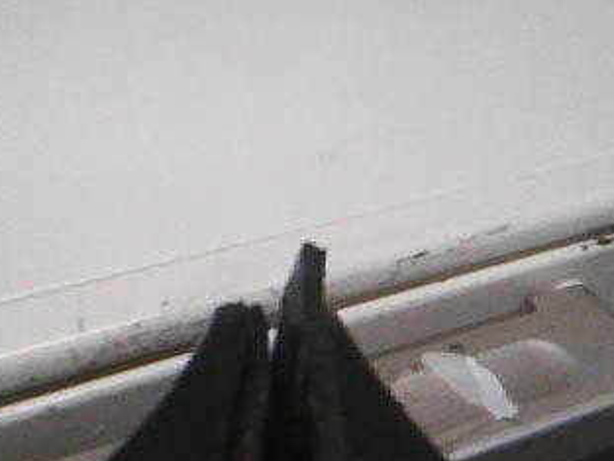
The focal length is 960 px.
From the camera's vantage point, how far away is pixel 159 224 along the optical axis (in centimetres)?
17.0

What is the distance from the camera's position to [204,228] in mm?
170

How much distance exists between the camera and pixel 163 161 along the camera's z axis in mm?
191

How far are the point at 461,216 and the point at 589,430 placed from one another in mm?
44

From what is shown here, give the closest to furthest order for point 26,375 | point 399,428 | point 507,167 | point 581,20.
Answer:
point 399,428, point 26,375, point 507,167, point 581,20

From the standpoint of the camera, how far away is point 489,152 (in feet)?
0.650

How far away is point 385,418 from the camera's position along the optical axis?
9.3 centimetres

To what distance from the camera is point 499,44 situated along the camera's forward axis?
252 mm

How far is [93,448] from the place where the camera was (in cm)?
15.2

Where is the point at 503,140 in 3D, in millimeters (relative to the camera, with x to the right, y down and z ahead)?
(41, -19, 203)

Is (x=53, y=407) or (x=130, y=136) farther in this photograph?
(x=130, y=136)

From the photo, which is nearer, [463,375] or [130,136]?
[463,375]

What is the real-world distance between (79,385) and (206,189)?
0.157 feet

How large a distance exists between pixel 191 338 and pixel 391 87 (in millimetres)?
96

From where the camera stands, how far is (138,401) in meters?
0.152

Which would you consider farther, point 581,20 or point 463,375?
point 581,20

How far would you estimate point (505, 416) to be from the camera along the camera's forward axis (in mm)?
153

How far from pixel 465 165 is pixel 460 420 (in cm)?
6.0

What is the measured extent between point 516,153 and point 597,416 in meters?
0.061

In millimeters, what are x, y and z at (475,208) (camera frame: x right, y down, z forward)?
(32, -4, 182)

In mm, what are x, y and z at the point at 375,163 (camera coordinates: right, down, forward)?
(14, -13, 192)

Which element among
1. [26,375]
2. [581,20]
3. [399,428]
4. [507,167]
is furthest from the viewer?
[581,20]

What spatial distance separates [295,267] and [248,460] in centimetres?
4.9
